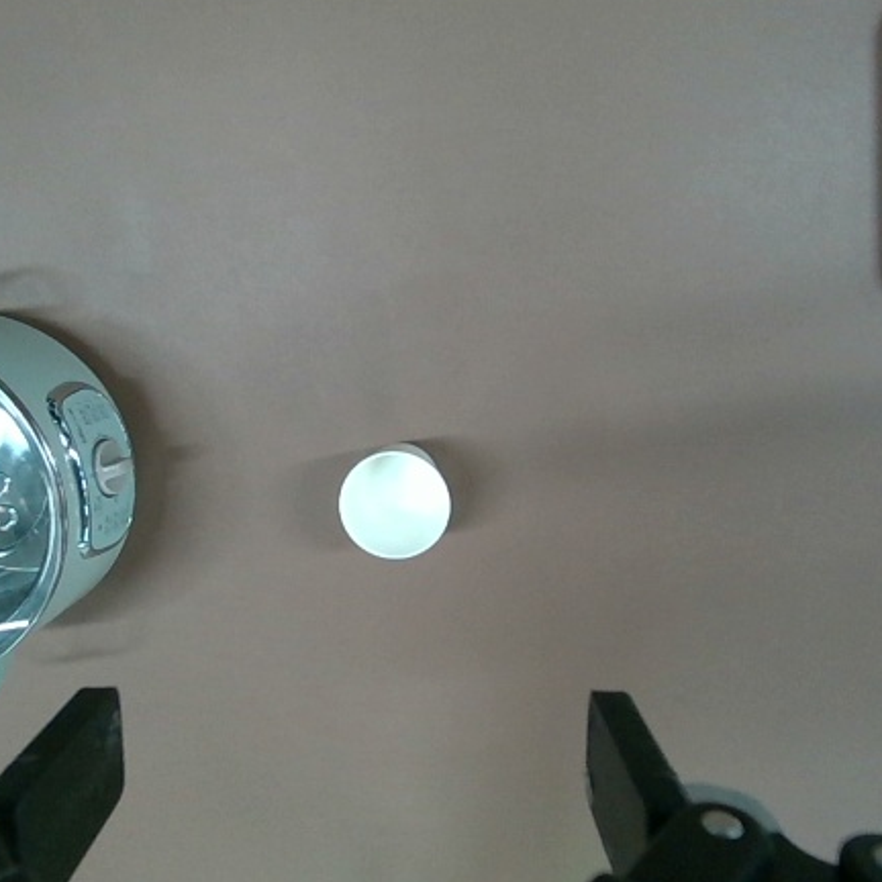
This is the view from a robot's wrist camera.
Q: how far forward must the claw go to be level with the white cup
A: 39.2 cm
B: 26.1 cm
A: A
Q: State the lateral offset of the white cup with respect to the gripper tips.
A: right by 0.3 cm
